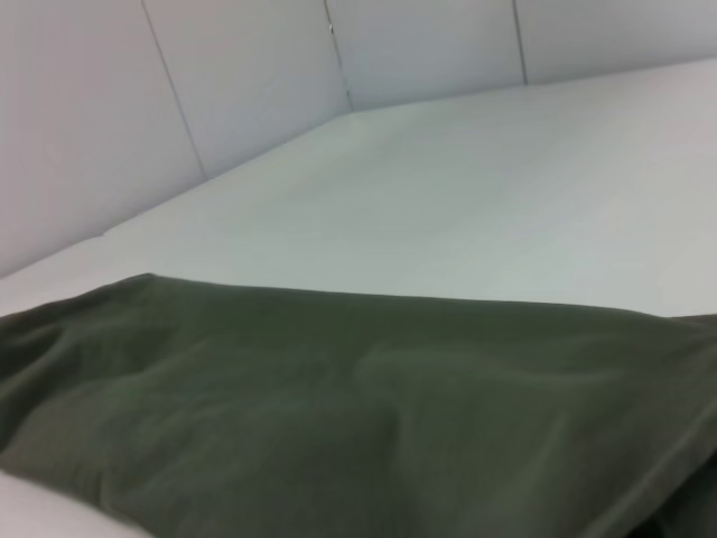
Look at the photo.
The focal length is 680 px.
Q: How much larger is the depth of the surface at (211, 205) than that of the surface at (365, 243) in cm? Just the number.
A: 32.4
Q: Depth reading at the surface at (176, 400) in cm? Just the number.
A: 43.0
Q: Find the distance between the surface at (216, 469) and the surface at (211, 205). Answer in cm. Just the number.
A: 64.7
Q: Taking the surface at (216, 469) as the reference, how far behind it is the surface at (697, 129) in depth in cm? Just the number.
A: 33.5
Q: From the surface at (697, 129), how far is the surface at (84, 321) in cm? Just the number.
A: 61.2
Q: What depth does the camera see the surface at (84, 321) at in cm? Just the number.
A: 59.7
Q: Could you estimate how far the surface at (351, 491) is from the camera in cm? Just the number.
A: 31.0
